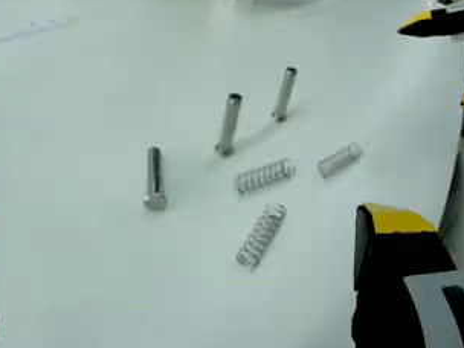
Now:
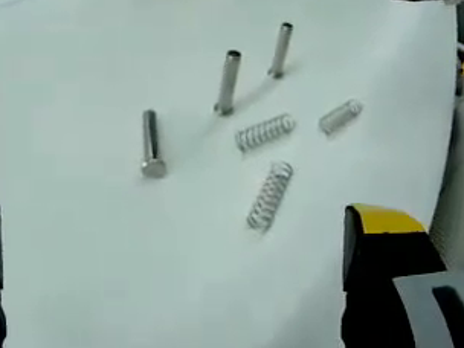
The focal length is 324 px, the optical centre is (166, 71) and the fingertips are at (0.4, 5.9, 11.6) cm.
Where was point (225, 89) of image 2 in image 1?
[226, 130]
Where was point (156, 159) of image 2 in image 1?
[158, 194]
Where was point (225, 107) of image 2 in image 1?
[225, 148]
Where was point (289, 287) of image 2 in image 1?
[275, 324]
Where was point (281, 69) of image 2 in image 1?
[284, 113]
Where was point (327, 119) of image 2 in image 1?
[326, 163]
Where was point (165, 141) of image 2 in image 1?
[168, 177]
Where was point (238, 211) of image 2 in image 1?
[230, 248]
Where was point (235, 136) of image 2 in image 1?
[235, 179]
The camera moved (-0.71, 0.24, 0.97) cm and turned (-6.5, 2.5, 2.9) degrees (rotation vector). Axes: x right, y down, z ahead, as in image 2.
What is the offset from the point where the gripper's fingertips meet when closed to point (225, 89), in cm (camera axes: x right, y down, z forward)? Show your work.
Match in image 1: (226, 130)
Lens distortion: too large to triangulate
Depth by eye: about 25.5 cm
Right of the camera = (x - centre x) * depth / focal length = (225 - 166) * 25.5 / 324 = 4.6 cm
Down from the camera = (y - centre y) * depth / focal length = (89 - 71) * 25.5 / 324 = 1.4 cm
From the fingertips = (right, down, depth) - fingertips = (4.6, 1.4, 25.5) - (0.4, 5.9, 11.6) = (4.2, -4.5, 13.9) cm
Between the fingers? no
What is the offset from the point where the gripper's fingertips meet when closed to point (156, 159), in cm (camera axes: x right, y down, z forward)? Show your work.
Match in image 1: (158, 194)
Lens distortion: small
Corrected for the turn = (158, 194) rotated by (6.5, -2.5, -2.9) degrees = (149, 154)
Shift in x = 149 - 156 = -7 px, too small to triangulate
Depth by eye: about 21.4 cm
Right of the camera: about -0.6 cm
Down from the camera: about 6.0 cm
From the fingertips = (right, down, depth) - fingertips = (-0.6, 6.0, 21.4) - (0.4, 5.9, 11.6) = (-1.0, 0.1, 9.8) cm
Between the fingers? no
